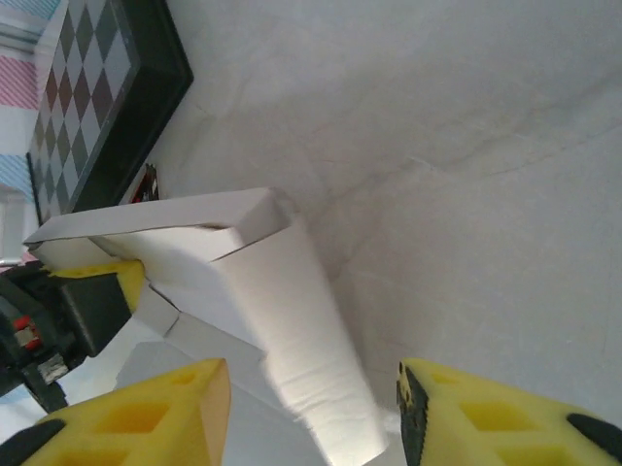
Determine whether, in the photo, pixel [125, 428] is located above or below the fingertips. Below.
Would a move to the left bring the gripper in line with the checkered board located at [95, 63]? Yes.
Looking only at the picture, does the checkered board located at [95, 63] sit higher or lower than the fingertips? Higher.
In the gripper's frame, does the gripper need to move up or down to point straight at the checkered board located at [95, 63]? up
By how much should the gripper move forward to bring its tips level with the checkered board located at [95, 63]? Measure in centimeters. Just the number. 30.6
